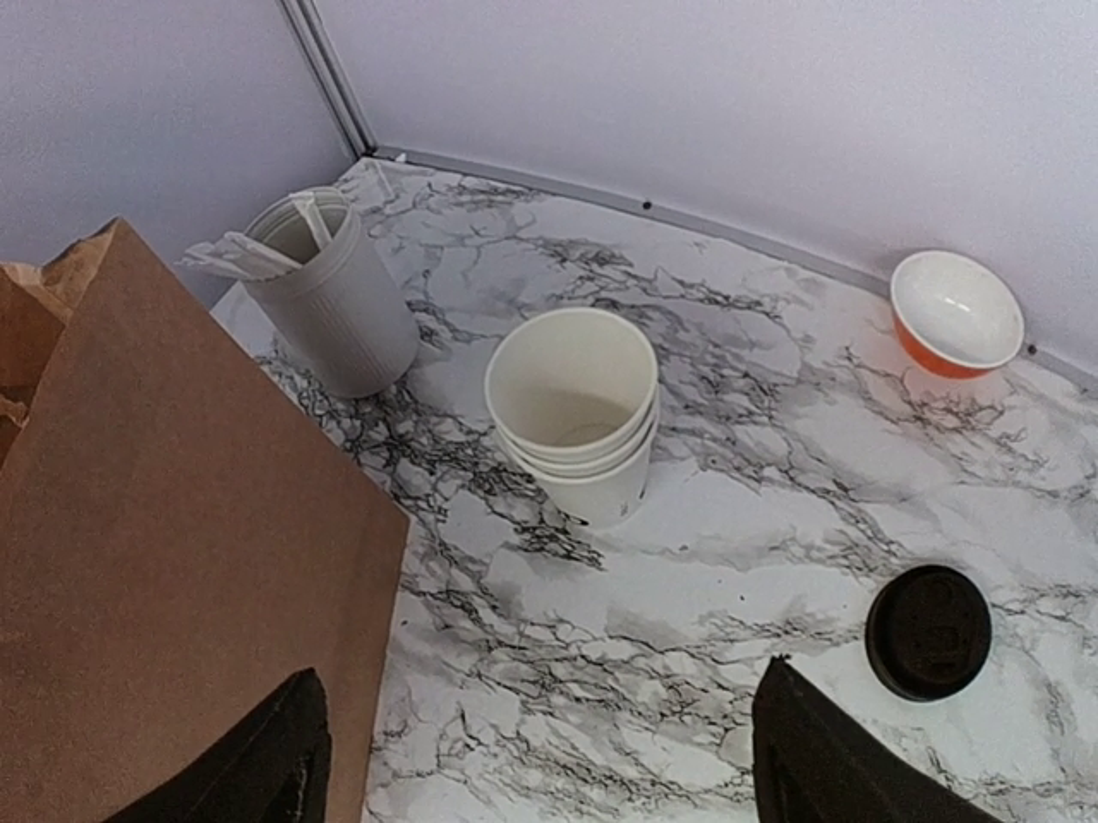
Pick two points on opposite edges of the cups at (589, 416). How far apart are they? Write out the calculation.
Real size ≈ 8.9 cm
Endpoints: (484, 395), (656, 430)
Size in pixels = √((656 − 484)² + (430 − 395)²) = 176 px
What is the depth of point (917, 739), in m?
0.28
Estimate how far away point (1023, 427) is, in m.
0.36
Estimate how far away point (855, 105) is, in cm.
36.6
